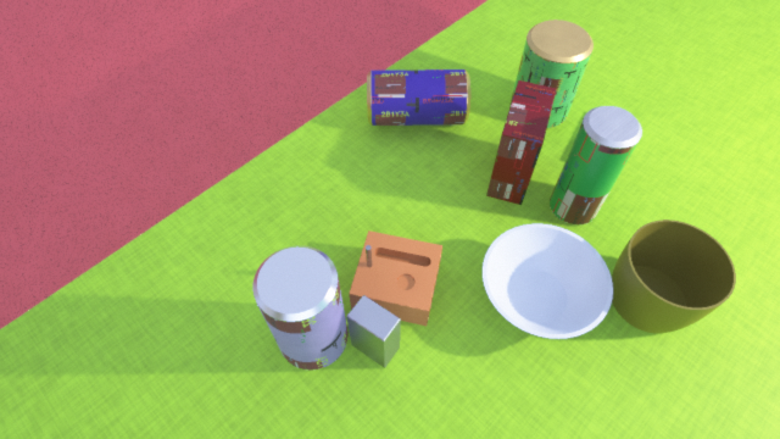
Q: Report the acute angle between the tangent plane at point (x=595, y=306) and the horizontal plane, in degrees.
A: 58
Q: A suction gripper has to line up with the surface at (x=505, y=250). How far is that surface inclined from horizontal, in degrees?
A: 57
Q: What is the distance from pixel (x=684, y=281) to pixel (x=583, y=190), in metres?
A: 0.137
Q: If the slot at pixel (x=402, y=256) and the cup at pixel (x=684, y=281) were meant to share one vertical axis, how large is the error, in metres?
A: 0.250
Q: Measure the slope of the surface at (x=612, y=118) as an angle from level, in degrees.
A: 0
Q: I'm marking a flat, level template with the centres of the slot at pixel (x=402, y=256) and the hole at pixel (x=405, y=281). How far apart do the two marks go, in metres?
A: 0.028
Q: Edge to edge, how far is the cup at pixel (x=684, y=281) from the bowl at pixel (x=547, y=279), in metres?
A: 0.008
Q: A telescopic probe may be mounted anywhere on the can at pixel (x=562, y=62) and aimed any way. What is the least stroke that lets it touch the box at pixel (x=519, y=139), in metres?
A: 0.039
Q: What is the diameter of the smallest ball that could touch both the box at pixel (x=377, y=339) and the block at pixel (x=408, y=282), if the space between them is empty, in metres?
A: 0.013
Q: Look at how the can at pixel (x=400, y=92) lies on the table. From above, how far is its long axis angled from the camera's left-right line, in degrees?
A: 1
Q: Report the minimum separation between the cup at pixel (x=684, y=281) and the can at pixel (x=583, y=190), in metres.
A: 0.052
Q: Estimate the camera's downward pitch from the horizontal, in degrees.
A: 56
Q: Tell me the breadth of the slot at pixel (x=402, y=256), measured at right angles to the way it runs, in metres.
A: 0.011
